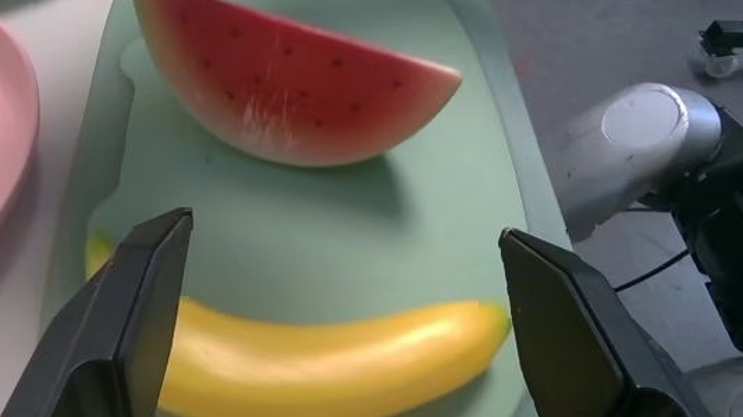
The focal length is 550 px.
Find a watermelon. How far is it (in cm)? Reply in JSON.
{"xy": [290, 92], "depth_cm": 22.6}
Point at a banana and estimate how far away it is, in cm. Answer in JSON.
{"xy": [242, 374], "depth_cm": 17.9}
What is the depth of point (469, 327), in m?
0.193
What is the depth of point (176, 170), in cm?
25.6
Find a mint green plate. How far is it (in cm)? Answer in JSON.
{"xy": [388, 234], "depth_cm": 24.5}
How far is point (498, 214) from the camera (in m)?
0.253
